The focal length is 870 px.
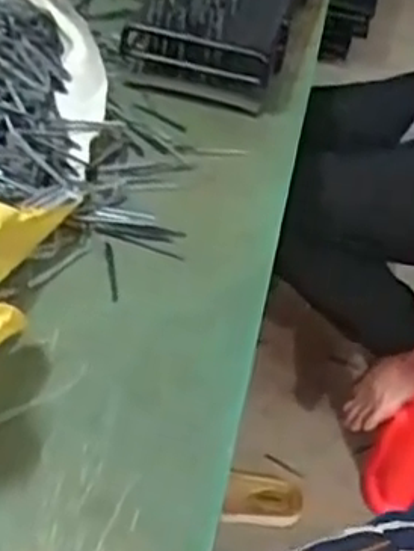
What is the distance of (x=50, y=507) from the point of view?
0.513m

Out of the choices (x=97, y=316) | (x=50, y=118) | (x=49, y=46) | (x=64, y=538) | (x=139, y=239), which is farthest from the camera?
(x=49, y=46)

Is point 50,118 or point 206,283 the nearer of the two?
point 206,283

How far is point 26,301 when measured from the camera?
25.16 inches

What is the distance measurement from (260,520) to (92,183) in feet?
2.184

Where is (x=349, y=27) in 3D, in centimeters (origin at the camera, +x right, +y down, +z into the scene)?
(38.7, -66.9, 235.2)

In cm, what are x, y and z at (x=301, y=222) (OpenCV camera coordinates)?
(11.1, -6.2, 101.9)

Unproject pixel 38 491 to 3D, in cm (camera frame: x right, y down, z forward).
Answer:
(-10.0, 12.9, 51.9)

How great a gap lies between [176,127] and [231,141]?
5.7 centimetres

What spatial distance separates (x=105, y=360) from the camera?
0.600m

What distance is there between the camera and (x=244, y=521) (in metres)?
1.221

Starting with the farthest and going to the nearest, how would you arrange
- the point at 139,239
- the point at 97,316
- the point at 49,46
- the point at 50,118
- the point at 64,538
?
the point at 49,46 → the point at 50,118 → the point at 139,239 → the point at 97,316 → the point at 64,538

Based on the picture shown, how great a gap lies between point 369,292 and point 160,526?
0.695 meters

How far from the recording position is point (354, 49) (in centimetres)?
247.2

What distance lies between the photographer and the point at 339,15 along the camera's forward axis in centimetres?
230.0

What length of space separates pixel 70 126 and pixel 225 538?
2.128ft

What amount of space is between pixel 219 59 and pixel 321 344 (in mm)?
719

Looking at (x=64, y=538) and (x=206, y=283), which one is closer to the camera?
(x=64, y=538)

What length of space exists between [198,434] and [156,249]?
0.635ft

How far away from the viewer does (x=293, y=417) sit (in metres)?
1.406

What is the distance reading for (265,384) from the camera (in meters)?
1.443

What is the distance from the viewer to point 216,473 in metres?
0.540

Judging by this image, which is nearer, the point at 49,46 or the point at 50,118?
the point at 50,118
